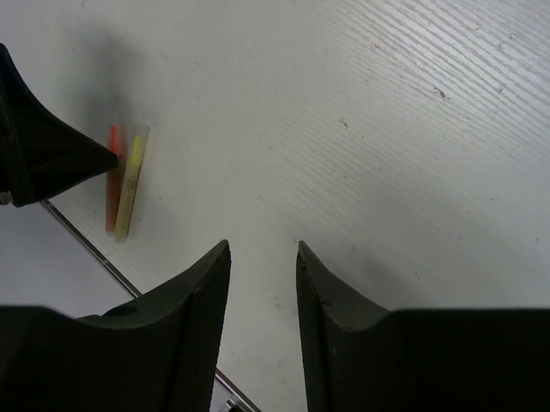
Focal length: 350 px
The front-to-back separation from pixel (380, 313) back to pixel (499, 218) is 0.132 meters.
The z-distance from the camera to pixel (54, 246) is 0.390 meters.
Pixel (30, 74) sits 0.358 meters from the camera.
As far as I can tell, pixel (147, 129) is 0.306 meters from the camera.
The distance from the camera to pixel (180, 154) is 0.297 meters.
